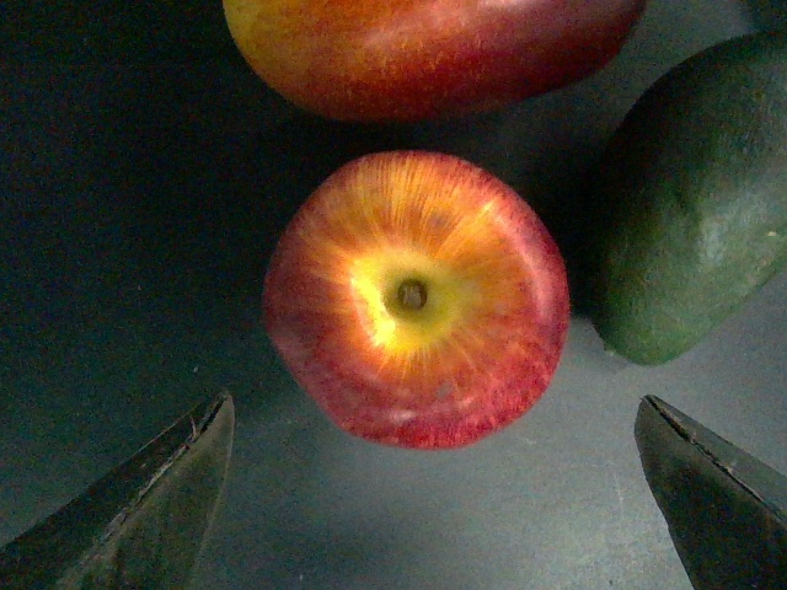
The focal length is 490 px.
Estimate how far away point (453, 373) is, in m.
0.11
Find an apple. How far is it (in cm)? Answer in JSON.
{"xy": [417, 296], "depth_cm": 10.9}
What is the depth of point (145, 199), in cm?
17.9
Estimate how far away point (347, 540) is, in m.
0.17
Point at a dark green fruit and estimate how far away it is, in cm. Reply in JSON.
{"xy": [695, 209], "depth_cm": 12.0}
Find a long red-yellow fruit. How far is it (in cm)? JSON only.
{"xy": [431, 51], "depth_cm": 10.9}
